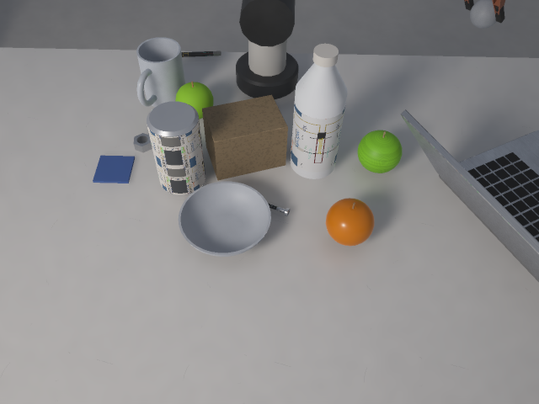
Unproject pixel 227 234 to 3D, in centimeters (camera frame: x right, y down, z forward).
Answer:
(-5.5, 4.3, 67.9)

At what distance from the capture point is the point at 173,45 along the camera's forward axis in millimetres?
813

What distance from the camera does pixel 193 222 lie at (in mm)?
683

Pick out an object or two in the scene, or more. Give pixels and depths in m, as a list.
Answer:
- bowl [224,218]: 0.696 m
- can [177,146]: 0.646 m

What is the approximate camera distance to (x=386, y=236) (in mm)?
686

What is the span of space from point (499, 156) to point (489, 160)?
0.020 meters

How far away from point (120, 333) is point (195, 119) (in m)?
0.276

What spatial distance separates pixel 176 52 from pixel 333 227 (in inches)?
15.59

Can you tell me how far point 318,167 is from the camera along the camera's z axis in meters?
0.729

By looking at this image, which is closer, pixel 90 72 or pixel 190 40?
pixel 90 72

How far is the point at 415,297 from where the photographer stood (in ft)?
2.064

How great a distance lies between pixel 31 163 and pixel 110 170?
0.400 feet

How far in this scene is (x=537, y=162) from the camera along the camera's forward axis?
0.761m

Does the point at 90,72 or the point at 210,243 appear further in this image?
the point at 90,72

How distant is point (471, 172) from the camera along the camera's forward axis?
2.441ft

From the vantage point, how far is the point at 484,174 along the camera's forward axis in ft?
2.440

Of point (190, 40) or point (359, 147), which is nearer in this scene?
point (359, 147)

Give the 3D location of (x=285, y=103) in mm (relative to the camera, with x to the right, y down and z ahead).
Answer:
(26, -164, 853)
